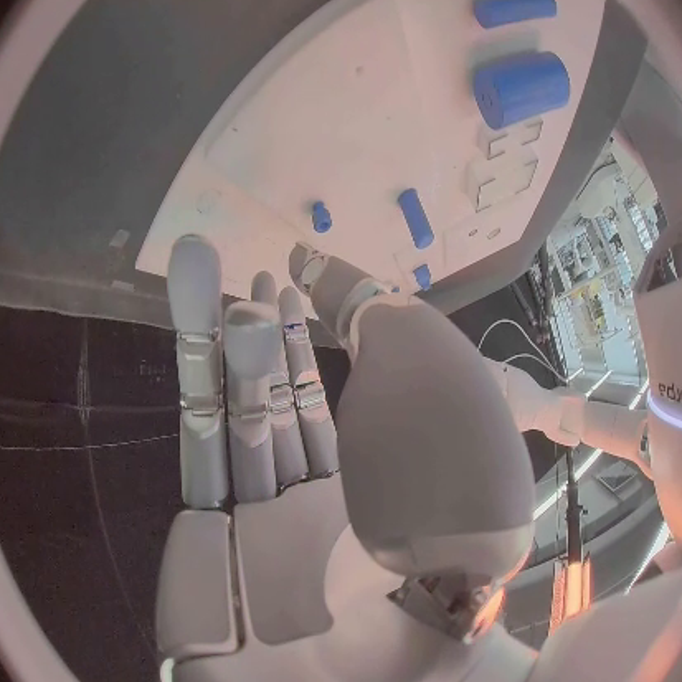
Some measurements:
* **the spot at (382, 240) distance from lens:** 22.6 centimeters
* **distance between the spot at (382, 240) and the spot at (331, 213):** 8.0 centimeters
* **sensor-to-spot at (438, 278) distance:** 37.7 centimeters
* **depth at the spot at (378, 261):** 26.7 centimeters
